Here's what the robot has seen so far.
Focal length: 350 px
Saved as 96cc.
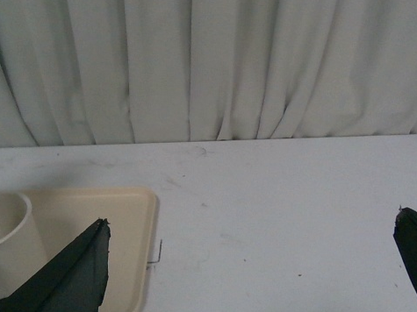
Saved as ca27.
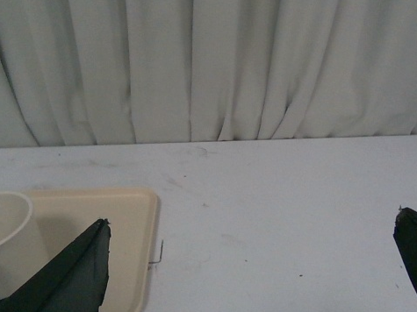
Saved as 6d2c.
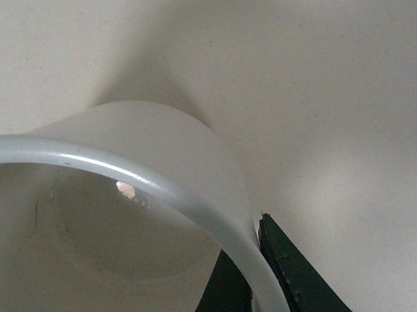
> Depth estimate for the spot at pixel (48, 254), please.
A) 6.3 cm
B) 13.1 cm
B)
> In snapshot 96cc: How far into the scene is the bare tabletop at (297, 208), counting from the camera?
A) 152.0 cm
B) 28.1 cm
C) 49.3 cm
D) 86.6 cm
C)
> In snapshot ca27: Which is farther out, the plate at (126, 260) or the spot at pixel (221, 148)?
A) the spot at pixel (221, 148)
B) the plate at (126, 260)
A)
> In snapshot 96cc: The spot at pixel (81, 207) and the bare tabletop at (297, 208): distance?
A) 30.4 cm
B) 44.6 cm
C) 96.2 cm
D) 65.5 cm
A)
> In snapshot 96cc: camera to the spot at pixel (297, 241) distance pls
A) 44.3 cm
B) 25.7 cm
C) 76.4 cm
A)
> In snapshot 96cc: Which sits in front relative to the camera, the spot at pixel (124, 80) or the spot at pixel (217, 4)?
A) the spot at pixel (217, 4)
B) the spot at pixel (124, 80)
A)
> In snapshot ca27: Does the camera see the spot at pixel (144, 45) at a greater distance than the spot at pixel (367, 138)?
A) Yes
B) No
B)
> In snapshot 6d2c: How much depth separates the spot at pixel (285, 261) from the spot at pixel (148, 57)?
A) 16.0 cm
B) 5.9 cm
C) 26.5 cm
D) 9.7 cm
B)
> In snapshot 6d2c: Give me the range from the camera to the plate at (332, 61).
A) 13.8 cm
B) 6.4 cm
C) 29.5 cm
A)
